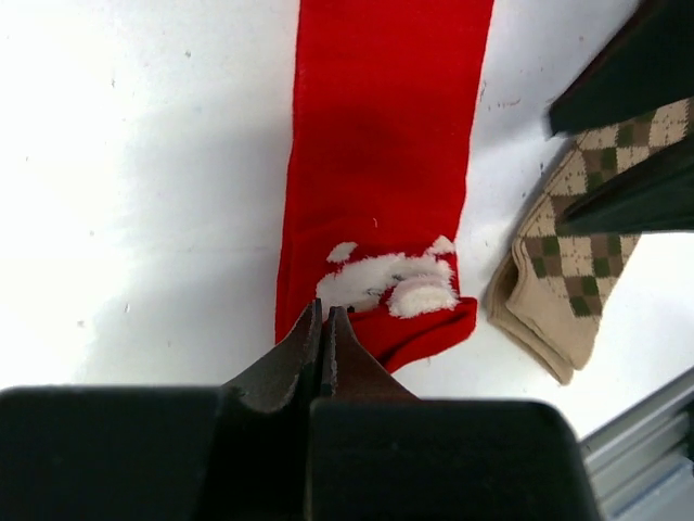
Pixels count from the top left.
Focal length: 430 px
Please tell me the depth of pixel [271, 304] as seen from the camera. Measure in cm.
In this image, the depth of pixel [271, 304] is roughly 16.8 cm.

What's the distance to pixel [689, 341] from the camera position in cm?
Relative to the camera, pixel [689, 341] sits at a depth of 29.6 cm.

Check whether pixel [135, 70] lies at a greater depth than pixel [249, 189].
Nope.

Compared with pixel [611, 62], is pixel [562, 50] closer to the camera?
Nope.

